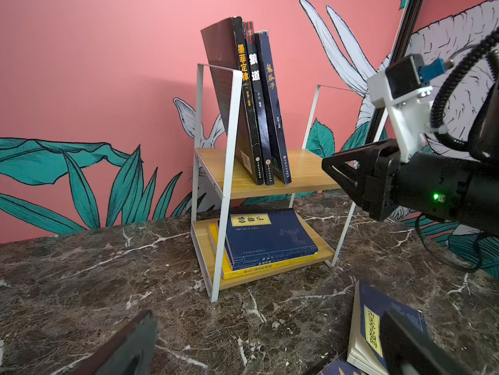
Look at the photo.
[request] If the rule is 'grab the blue book located at column 269, row 237 unless it is closer to the camera than the black book located at column 275, row 128', should the blue book located at column 269, row 237 be grabbed?
[reply] yes
[request] If a background remover erased everything farther away than the nearer of the black book located at column 275, row 128 and the blue book located at column 269, row 237, would the black book located at column 275, row 128 be erased?
[reply] no
